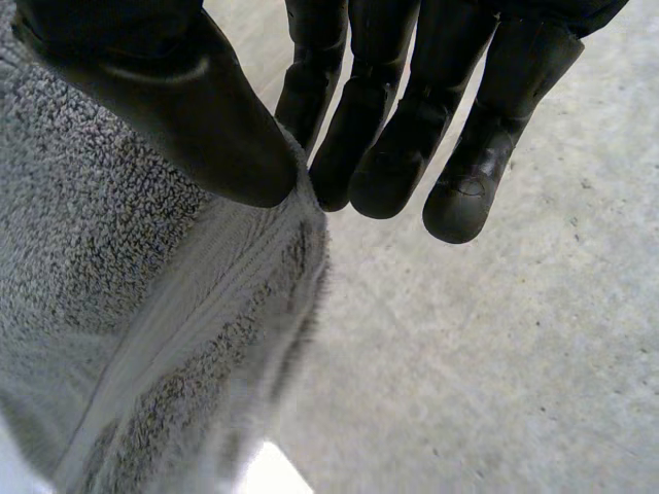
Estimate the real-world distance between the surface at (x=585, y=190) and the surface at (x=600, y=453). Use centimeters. 37.5cm
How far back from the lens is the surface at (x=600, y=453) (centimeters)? 57.1cm
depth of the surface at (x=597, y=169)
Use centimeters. 57.9cm
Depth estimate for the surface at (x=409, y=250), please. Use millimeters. 631mm
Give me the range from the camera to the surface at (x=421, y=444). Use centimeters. 62.8cm
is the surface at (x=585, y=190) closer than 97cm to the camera yes
